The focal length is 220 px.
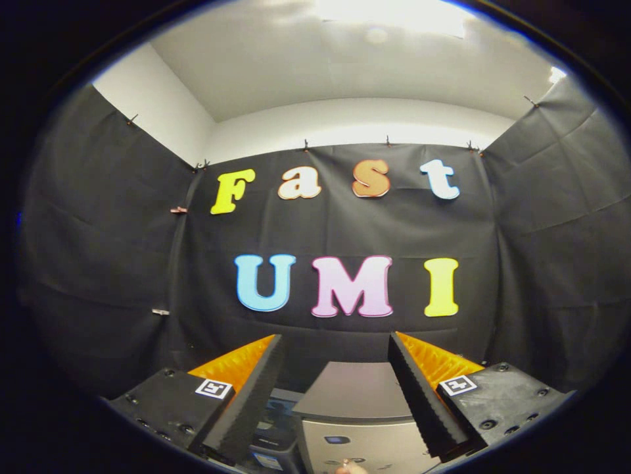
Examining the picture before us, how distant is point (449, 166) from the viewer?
3.380ft

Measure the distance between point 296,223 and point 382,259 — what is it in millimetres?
473

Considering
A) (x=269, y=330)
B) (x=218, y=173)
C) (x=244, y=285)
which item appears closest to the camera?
(x=269, y=330)

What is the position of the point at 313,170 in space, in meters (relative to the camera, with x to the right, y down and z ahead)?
(-0.016, -0.446, 1.215)

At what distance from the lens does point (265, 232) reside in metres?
1.123

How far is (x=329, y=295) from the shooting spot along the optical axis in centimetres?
92.7

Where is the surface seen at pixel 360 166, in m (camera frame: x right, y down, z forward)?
(0.249, -0.462, 1.154)

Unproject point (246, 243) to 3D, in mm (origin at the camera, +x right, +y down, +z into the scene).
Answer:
(-376, 40, 1123)

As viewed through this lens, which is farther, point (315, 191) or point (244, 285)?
point (315, 191)

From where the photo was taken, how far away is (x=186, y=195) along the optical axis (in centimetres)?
141.7

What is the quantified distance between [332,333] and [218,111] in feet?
10.601

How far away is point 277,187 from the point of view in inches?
48.11

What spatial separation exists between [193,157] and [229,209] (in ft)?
5.482

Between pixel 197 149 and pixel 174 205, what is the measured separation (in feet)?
4.912

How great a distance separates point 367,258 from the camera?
0.953 metres

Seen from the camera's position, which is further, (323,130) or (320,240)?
(323,130)

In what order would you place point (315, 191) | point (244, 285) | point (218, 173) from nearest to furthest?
point (244, 285)
point (315, 191)
point (218, 173)

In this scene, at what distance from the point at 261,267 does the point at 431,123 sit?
241.3 centimetres

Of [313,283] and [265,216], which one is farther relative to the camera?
[265,216]

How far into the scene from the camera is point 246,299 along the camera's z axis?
1006 millimetres

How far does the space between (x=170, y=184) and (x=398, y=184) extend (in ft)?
4.962

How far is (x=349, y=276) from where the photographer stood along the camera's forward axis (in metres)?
0.939

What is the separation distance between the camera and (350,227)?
1.028 meters
